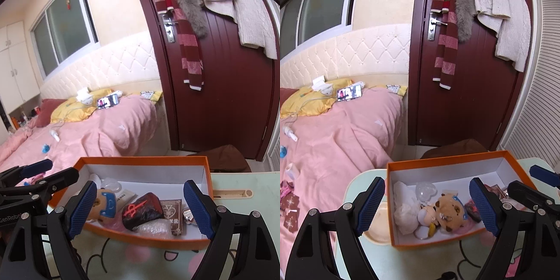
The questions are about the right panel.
Comparing the orange box at column 449, row 159 and point column 402, row 151, the smaller distance from the camera belongs to the orange box at column 449, row 159.
The tan plush toy at column 452, row 212 appears at a camera distance of 14 cm.
The camera is separated from point column 339, row 141 by 39 cm.
